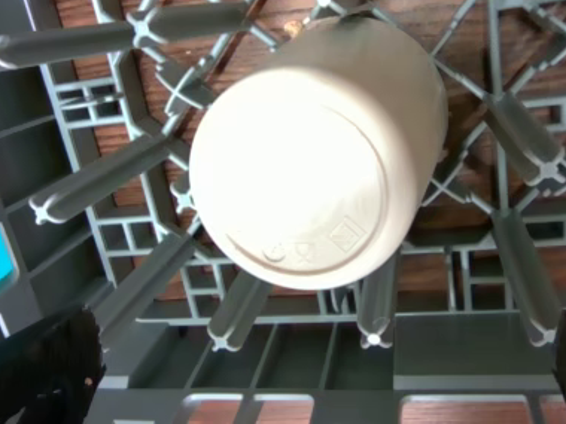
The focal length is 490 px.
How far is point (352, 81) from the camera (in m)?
0.109
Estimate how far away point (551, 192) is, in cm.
20.8
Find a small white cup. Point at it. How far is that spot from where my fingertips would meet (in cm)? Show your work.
Where the fingertips would meet: at (326, 331), depth ≈ 9.5 cm
Small white cup: at (303, 171), depth ≈ 11.0 cm
Forward = object depth − fingertip depth = 11.0 − 9.5 = 1.5 cm
Right of the fingertips ≈ -0.5 cm
Down from the fingertips ≈ -3.1 cm
Straight-line distance = √(forward² + right² + down²) = √(1.5² + (-0.5)² + (-3.1)²) = 3.5 cm
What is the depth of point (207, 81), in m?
0.227
